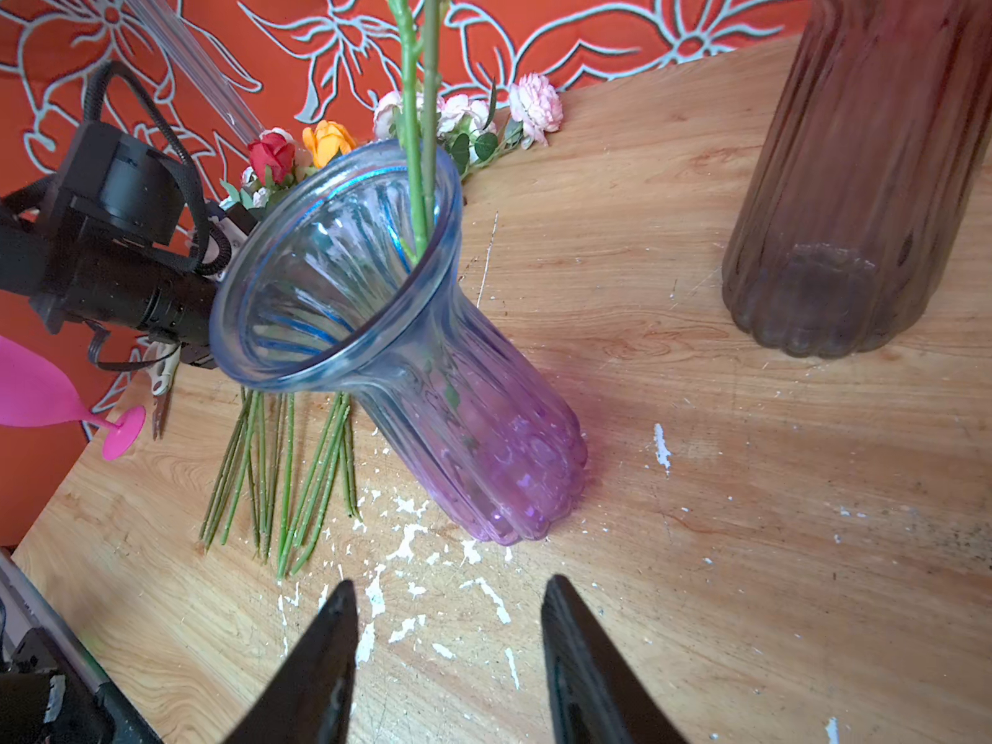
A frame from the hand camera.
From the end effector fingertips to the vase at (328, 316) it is 12 centimeters.
